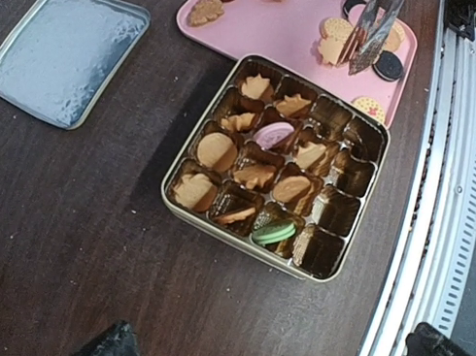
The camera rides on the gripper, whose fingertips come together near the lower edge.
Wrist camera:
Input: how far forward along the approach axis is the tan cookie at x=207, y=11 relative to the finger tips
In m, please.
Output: approximately 0.368m
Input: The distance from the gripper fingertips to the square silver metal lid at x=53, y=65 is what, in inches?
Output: approximately 16.1in
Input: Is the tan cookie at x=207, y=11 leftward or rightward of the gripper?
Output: left
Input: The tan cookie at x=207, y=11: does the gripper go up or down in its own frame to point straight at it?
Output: up
